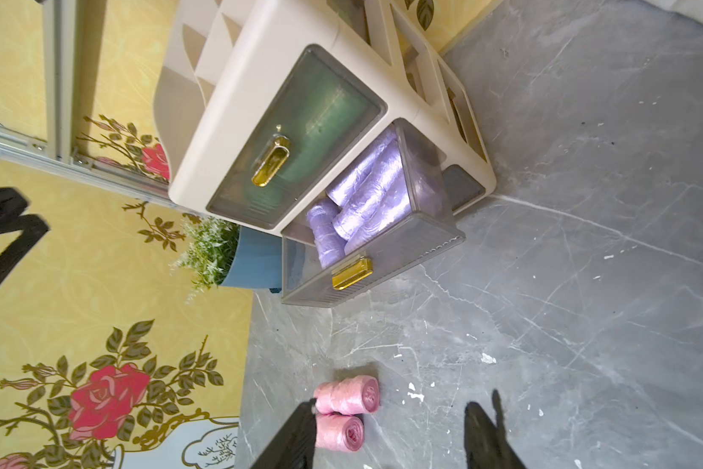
**by how far is the small gold handle at <278, 152> above or below the gripper axis in the wrist cam image
[centimetres] Round it. Use a full sentence.**
The gripper-frame vertical offset from the gripper line to the small gold handle at <278, 152> comes out to 5 cm up.

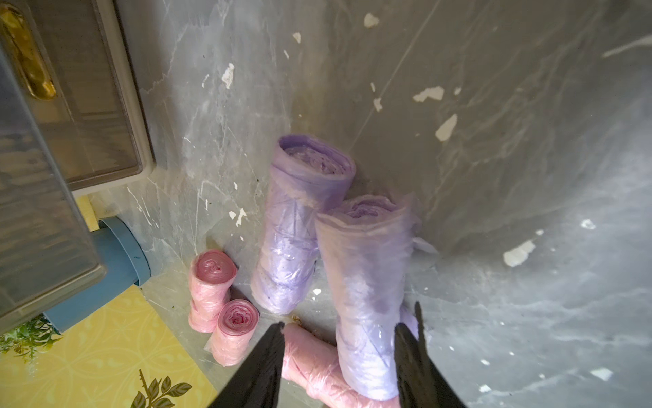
**by how far is the lilac roll at <311, 170> above or below the gripper axis in the wrist cam image
[centimetres] Round it. Use a full sentence.**
The gripper-frame vertical offset from the gripper line to the lilac roll at <311, 170> comes out to 6 cm up.

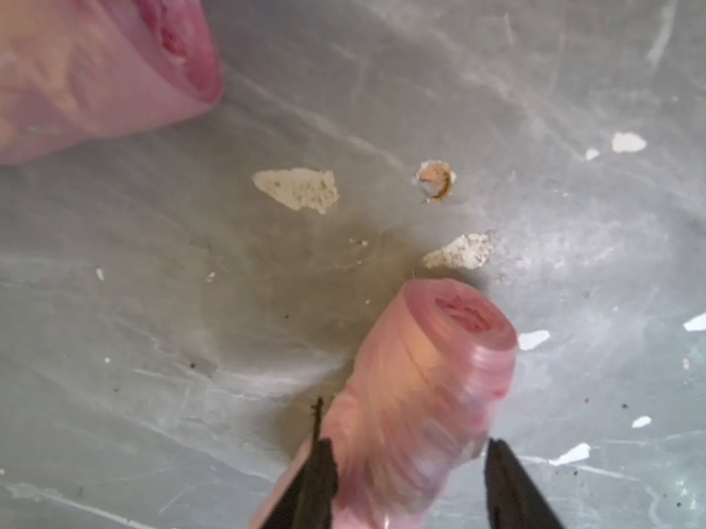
**by how far is the pink roll at <52, 48> above or below the gripper axis in the wrist cam image
[centimetres] Round it. Use a full sentence.**
The gripper-frame vertical offset from the gripper line to the pink roll at <52, 48> comes out to 9 cm up.

